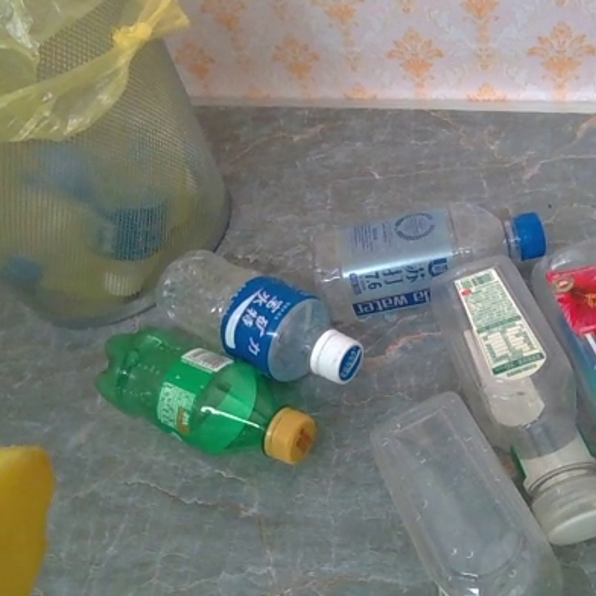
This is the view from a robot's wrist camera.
(1) Suppose the green bottle at pixel (196, 403) and the white-labelled bottle at pixel (513, 380) swapped positions. From the camera's view, which side of the green bottle at pixel (196, 403) would the white-labelled bottle at pixel (513, 380) sit on, left or right?
Solution: left
(2) Zoomed in at the top of this image and scrolling down, which of the blue-capped bottle at pixel (429, 266) or the green bottle at pixel (196, 403) comes into view first?
Solution: the blue-capped bottle
(3) Does nudging the blue-labelled bottle at pixel (257, 327) toward the right edge of the picture mean closing in on the white-labelled bottle at pixel (513, 380) sideways?
Solution: yes
(4) To slide the blue-capped bottle at pixel (429, 266) horizontally in the image until it touches the blue-labelled bottle at pixel (257, 327), which way does the blue-capped bottle at pixel (429, 266) move, left or right?
Solution: left
